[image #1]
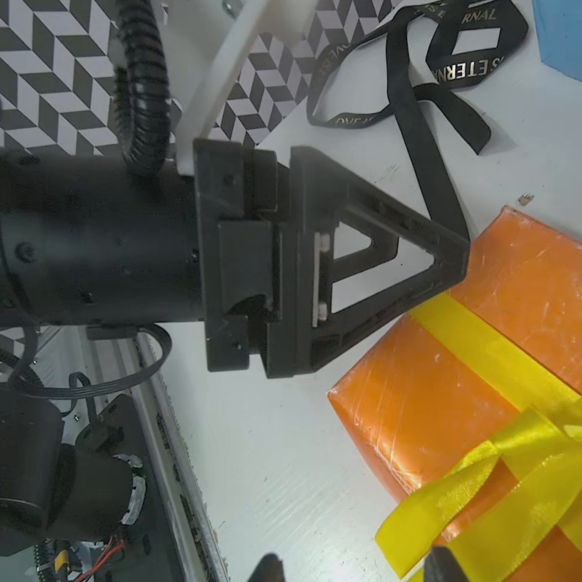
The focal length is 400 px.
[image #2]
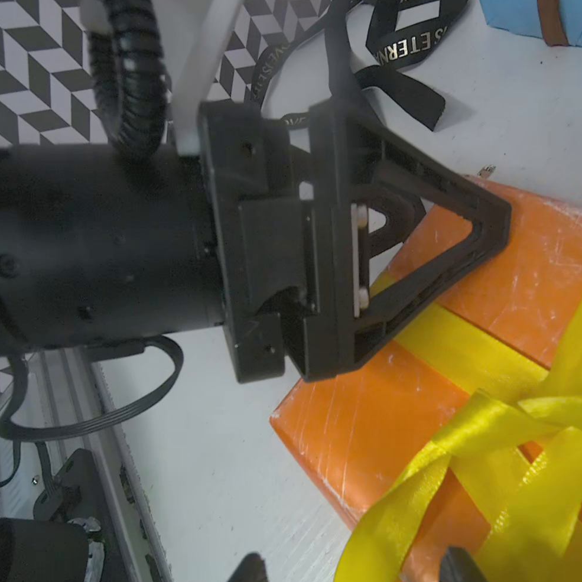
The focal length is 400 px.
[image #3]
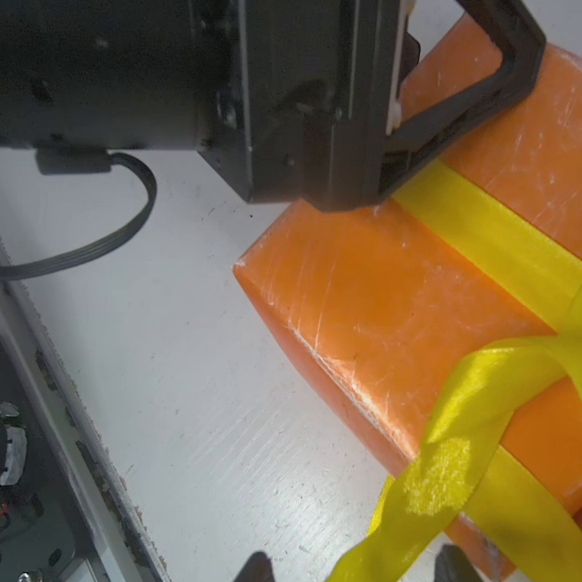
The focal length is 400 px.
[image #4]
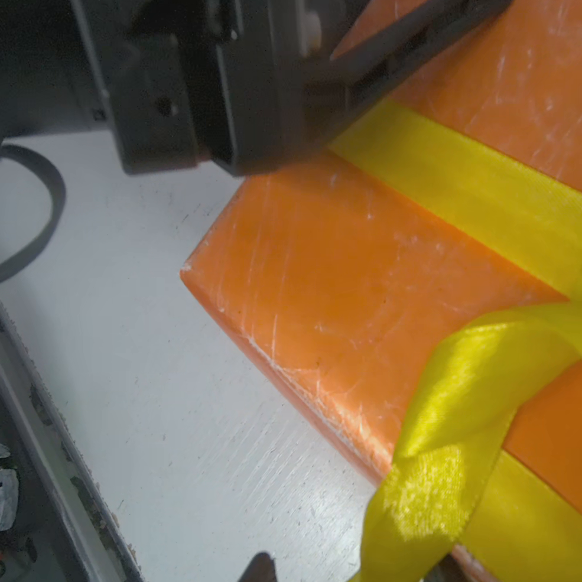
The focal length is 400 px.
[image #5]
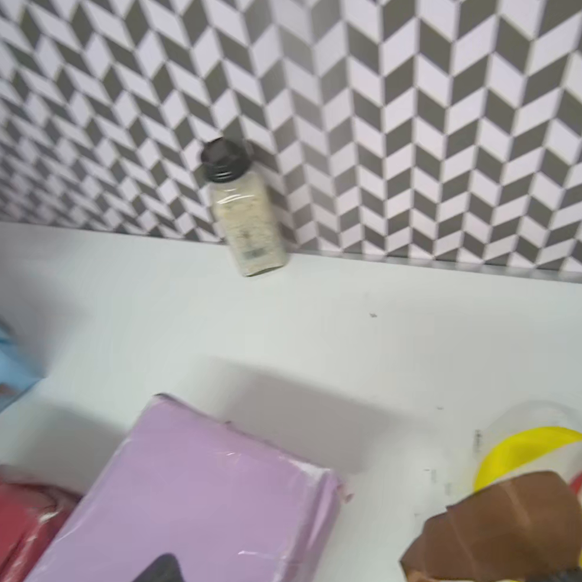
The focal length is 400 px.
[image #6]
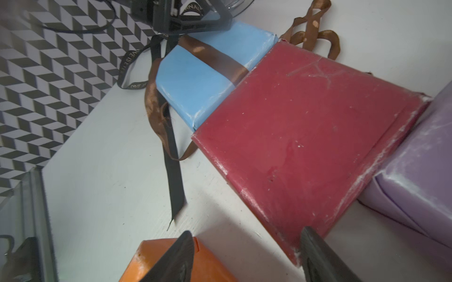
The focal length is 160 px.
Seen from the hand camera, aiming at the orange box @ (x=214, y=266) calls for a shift down.
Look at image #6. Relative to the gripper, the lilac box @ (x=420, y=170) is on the right.
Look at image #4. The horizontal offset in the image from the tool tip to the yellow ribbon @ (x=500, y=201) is 37 mm right.
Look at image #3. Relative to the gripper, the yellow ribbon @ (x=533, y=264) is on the right.
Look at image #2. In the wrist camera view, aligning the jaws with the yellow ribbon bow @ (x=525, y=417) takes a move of 53 mm right and 19 mm up.
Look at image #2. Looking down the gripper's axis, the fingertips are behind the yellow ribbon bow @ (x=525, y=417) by 32 mm.
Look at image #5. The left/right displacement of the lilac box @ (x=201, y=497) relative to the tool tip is 75 mm left.
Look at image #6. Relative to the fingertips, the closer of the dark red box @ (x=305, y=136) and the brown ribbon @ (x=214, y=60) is the dark red box.
